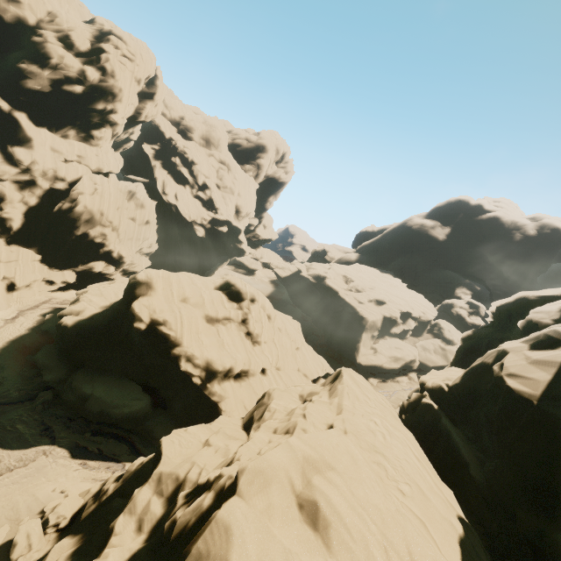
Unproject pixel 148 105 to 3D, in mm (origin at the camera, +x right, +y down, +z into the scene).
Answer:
(-22237, -29477, 47281)

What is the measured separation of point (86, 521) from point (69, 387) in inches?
528

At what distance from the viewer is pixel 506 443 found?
13430 millimetres

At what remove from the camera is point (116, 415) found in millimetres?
20094

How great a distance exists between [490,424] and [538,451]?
12.0ft

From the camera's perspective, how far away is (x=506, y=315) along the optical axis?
2830 cm

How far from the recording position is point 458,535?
907 cm

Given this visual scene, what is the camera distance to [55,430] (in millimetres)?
19094

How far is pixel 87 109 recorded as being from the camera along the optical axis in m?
38.3

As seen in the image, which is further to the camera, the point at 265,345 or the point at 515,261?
the point at 515,261

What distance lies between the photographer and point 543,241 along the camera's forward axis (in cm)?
7125

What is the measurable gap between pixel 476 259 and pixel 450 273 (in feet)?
30.7

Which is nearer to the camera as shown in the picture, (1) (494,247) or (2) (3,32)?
(2) (3,32)

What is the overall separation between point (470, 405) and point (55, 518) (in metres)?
23.2

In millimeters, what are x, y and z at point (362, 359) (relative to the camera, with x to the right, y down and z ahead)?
(13276, 12850, 45438)

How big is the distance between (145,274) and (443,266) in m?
80.1

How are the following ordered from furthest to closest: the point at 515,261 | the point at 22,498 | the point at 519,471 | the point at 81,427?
the point at 515,261 → the point at 81,427 → the point at 22,498 → the point at 519,471

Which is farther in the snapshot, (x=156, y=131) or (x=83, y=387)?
(x=156, y=131)

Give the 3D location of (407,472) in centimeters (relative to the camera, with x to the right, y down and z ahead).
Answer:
(457, 691, 1012)

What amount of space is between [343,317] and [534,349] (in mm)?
35697

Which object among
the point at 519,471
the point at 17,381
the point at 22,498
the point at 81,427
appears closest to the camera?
the point at 519,471

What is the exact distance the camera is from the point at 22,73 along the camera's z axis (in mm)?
33719

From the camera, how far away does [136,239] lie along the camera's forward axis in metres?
48.7
